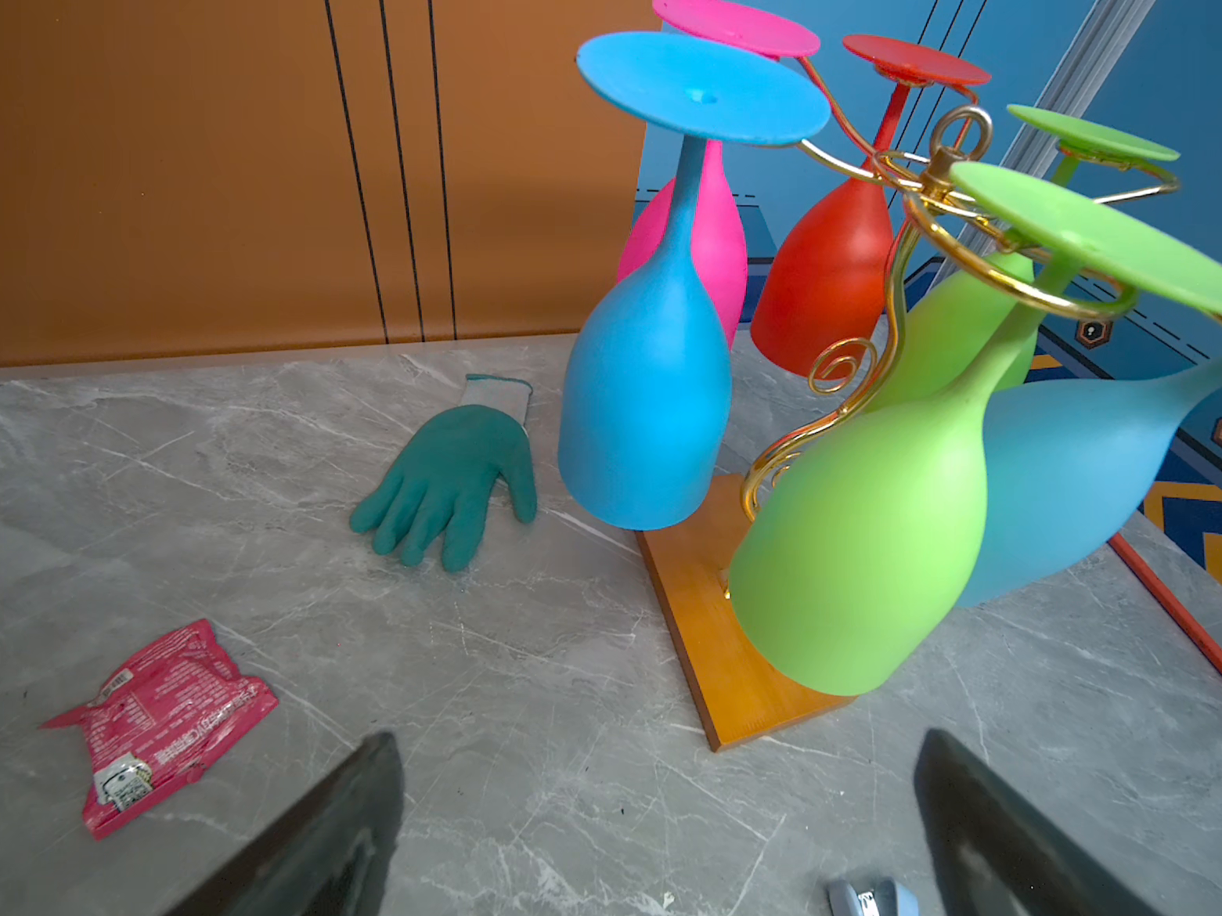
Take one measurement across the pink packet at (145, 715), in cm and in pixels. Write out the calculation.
True size ≈ 8.2 cm
Edge pixels: (113, 673), (196, 781)
Size in the image = √((196 − 113)² + (781 − 673)²) = 136 px
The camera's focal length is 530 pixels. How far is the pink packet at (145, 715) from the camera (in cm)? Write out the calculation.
Distance from the camera = focal length × true size ÷ size in the image = 530 × 8.2 ÷ 136 = 32.0 cm
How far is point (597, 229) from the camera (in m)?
0.605
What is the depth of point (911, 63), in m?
0.267
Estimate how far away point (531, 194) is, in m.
0.551
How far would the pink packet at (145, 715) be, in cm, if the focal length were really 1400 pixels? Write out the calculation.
Distance from the camera = focal length × true size ÷ size in the image = 1400 × 8.2 ÷ 136 = 84.4 cm
